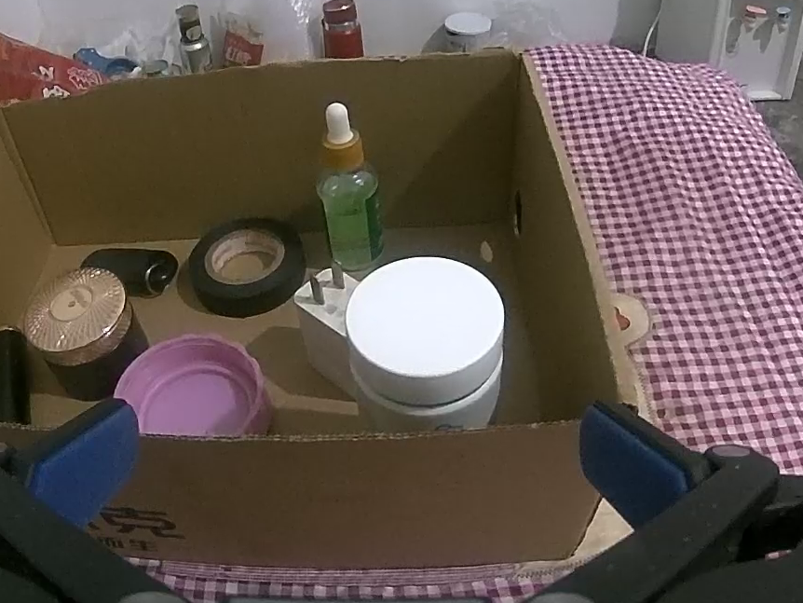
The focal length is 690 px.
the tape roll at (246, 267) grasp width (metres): 0.07
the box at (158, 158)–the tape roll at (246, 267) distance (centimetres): 9
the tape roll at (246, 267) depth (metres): 0.40
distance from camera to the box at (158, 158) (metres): 0.40
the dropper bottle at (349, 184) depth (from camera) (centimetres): 36
